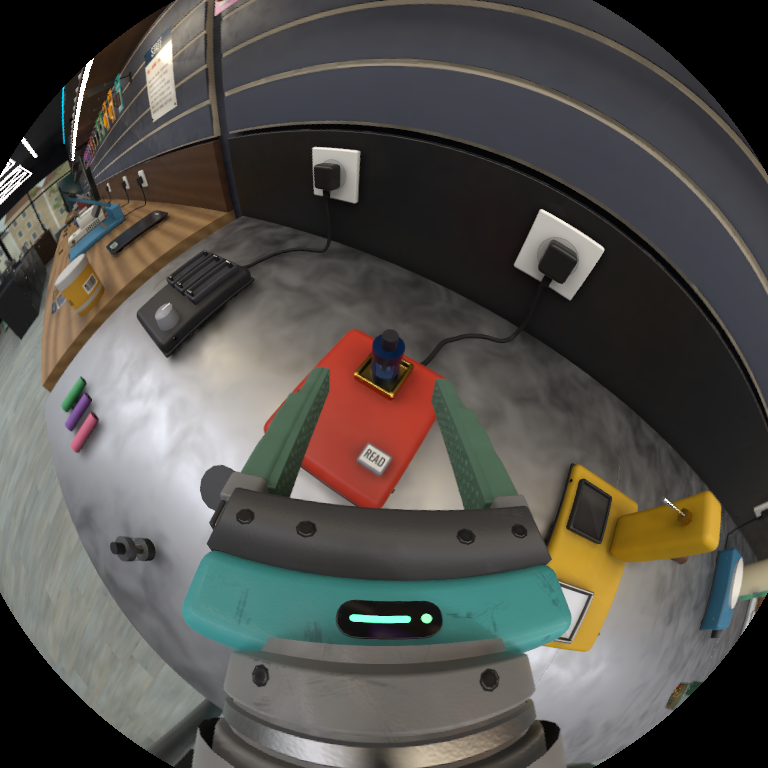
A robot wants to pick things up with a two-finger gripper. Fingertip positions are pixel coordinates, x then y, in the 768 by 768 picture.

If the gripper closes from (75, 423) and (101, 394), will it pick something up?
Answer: No

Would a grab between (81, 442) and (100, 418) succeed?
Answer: No

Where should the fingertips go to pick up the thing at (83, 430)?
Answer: [[74, 455], [101, 410]]

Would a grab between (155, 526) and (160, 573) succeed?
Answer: No

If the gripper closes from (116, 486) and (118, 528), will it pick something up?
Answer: No

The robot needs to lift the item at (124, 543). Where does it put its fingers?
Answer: [[132, 526], [140, 571]]

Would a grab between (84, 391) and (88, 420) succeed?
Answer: Yes

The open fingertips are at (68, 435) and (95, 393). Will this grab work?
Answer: Yes

